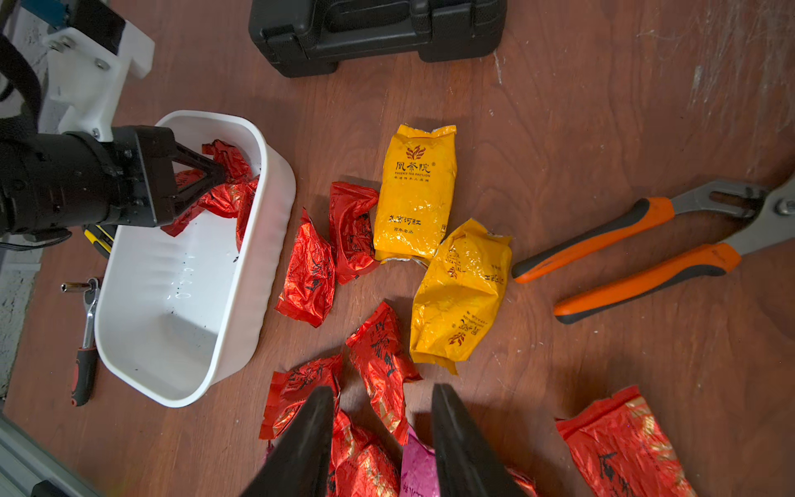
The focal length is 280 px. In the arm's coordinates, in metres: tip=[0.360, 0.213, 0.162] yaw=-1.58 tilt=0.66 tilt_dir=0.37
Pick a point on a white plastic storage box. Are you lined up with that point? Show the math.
White plastic storage box: at (186, 292)
Spot straight below the gripper: (428, 346)
Error right in the image ~ -0.289 m
Error up in the image ~ 0.030 m
Image right, in the arm's axes = (cos(yaw), sin(yaw)) = (cos(-1.58), sin(-1.58)) = (-0.009, -1.000)
Image up, in the arm's axes = (-sin(yaw), cos(yaw)) = (1.000, -0.009)
Move = error right * image right + error up * image up = -0.289 * (-0.009, -1.000) + 0.030 * (1.000, -0.009) = (0.033, 0.289) m
New position = tip + move = (0.360, 0.213) + (0.033, 0.289) = (0.393, 0.502) m
Length of the move = sqrt(0.033**2 + 0.289**2) = 0.291 m
Lined up (within 0.02 m)? 0.291 >= 0.02, so no
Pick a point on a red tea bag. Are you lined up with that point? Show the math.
Red tea bag: at (382, 363)
Spot straight below the gripper: (428, 346)
Error right in the image ~ -0.034 m
Error up in the image ~ -0.013 m
Image right, in the arm's axes = (cos(yaw), sin(yaw)) = (cos(-1.58), sin(-1.58)) = (-0.009, -1.000)
Image up, in the arm's axes = (-sin(yaw), cos(yaw)) = (1.000, -0.009)
Move = error right * image right + error up * image up = -0.034 * (-0.009, -1.000) + (-0.013) * (1.000, -0.009) = (-0.013, 0.034) m
New position = tip + move = (0.360, 0.213) + (-0.013, 0.034) = (0.347, 0.247) m
Length of the move = sqrt((-0.013)**2 + 0.034**2) = 0.036 m
Lined up (within 0.02 m)? 0.036 >= 0.02, so no
